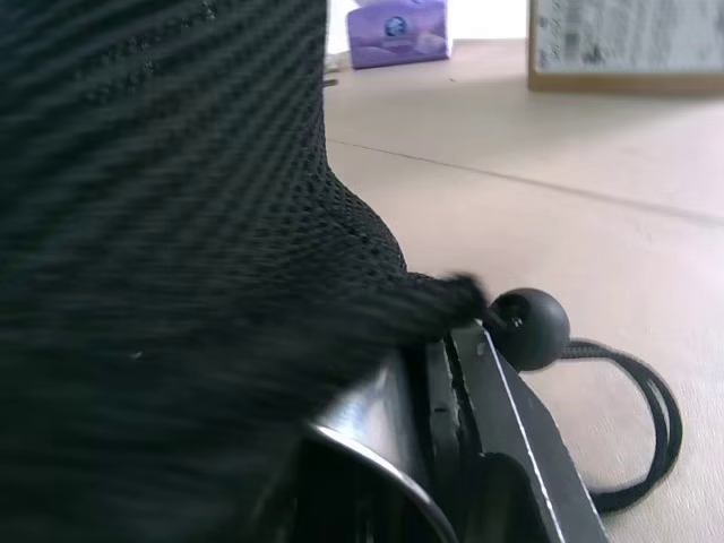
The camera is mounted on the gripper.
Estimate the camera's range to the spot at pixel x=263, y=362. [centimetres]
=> Approximately 6.3 centimetres
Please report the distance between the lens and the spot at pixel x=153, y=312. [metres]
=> Approximately 0.060 metres
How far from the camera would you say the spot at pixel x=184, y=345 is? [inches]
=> Approximately 2.4 inches
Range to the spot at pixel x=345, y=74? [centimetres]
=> Approximately 53.3 centimetres
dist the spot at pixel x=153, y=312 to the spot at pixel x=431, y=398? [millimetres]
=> Approximately 42 millimetres
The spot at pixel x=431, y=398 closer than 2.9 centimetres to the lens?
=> Nope
